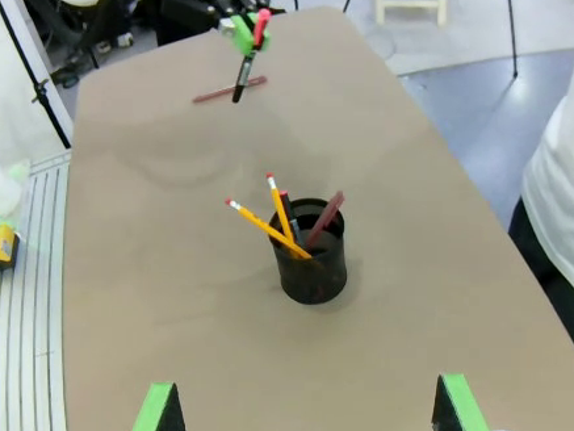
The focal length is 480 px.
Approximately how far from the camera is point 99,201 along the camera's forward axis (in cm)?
72.7

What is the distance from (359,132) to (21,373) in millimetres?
692

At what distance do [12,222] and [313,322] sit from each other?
2.395 ft

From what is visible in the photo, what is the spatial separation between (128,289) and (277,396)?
0.834ft

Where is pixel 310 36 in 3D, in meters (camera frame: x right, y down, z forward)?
(0.047, -0.376, 0.953)

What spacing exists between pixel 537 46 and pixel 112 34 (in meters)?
2.610

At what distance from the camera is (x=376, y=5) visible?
267.3cm

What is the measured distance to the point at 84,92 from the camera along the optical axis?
949 millimetres

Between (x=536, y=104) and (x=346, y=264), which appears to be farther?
(x=536, y=104)

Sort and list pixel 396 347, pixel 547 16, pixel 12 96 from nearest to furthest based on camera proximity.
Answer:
pixel 396 347 → pixel 12 96 → pixel 547 16

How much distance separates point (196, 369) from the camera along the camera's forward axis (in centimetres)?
52.6

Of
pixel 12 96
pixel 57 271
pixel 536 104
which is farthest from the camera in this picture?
pixel 536 104

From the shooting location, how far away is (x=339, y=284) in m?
0.554

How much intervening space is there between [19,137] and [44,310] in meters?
1.295

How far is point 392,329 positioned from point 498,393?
0.467 feet

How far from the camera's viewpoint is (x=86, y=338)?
57.2 cm

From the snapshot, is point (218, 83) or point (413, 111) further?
point (218, 83)

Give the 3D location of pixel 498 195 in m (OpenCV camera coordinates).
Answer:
(0.857, -0.095, 1.815)

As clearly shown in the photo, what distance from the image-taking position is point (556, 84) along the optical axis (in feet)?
7.324

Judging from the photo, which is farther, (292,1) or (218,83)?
(292,1)

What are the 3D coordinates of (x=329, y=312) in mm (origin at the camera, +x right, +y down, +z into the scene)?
(49, 113, 551)

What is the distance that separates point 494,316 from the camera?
0.514 meters

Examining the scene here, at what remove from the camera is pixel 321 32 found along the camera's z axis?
0.960 meters
